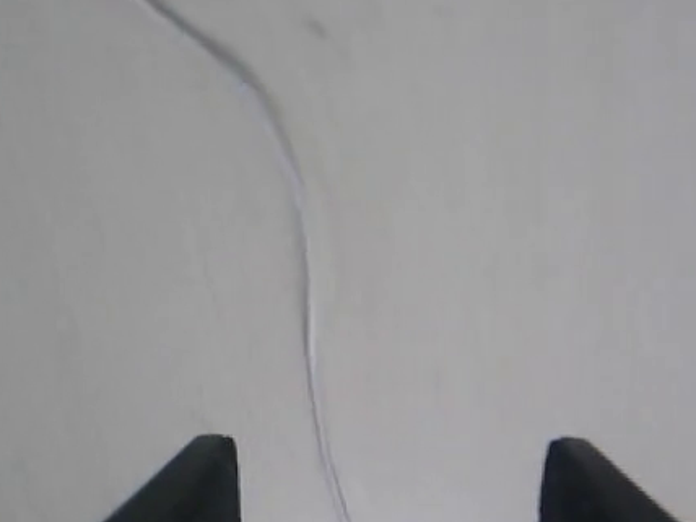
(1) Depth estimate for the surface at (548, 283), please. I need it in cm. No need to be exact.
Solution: 21 cm
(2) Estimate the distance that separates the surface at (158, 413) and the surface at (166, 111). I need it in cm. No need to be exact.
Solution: 8 cm
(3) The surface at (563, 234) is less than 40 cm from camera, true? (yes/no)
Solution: yes
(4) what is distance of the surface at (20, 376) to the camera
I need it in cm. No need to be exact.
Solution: 20 cm
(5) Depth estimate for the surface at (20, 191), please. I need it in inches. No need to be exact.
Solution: 7 in
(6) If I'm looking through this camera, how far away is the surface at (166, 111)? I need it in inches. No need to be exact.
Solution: 7 in
